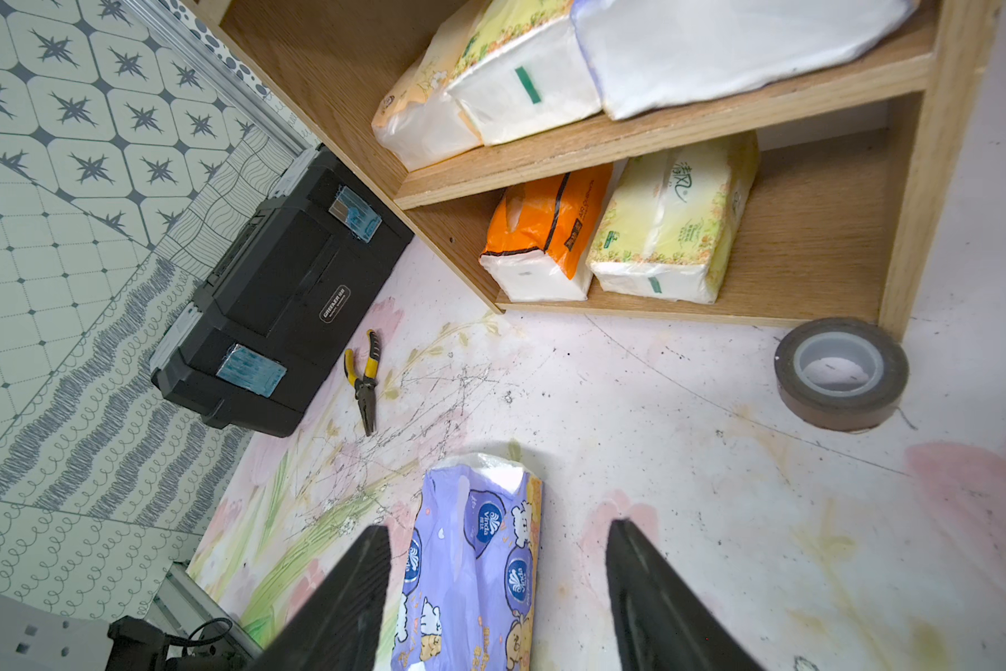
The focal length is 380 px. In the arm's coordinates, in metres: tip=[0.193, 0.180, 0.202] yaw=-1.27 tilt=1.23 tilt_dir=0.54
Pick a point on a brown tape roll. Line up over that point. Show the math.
Brown tape roll: at (848, 406)
Going straight down, the gripper lands at: (680, 611)
Error right in the picture ≈ 0.116 m
Error up in the picture ≈ 0.076 m
Picture right, in the arm's axes = (cos(yaw), sin(yaw)) = (cos(-1.27), sin(-1.27)) = (0.296, -0.955)
Picture up, in the arm's axes = (-sin(yaw), cos(yaw)) = (0.955, 0.296)
Move = error right · picture right + error up · picture up = 0.116 · (0.296, -0.955) + 0.076 · (0.955, 0.296) = (0.107, -0.088) m
Goal = tip + move = (0.193, 0.180) + (0.107, -0.088) = (0.300, 0.092) m
Length of the move = √(0.107² + (-0.088)²) = 0.139 m
Lined up to begin with (within 0.02 m)? 0.139 ≥ 0.02, so no
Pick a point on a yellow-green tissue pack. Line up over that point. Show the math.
Yellow-green tissue pack: at (673, 215)
Going straight down, the gripper lands at: (680, 611)
Error right in the picture ≈ 0.076 m
Error up in the picture ≈ 0.210 m
Picture right, in the arm's axes = (cos(yaw), sin(yaw)) = (cos(-1.27), sin(-1.27)) = (0.296, -0.955)
Picture up, in the arm's axes = (-sin(yaw), cos(yaw)) = (0.955, 0.296)
Move = error right · picture right + error up · picture up = 0.076 · (0.296, -0.955) + 0.210 · (0.955, 0.296) = (0.223, -0.010) m
Goal = tip + move = (0.193, 0.180) + (0.223, -0.010) = (0.416, 0.170) m
Length of the move = √(0.223² + (-0.010)²) = 0.223 m
Lined up to begin with (within 0.02 m)? 0.223 ≥ 0.02, so no
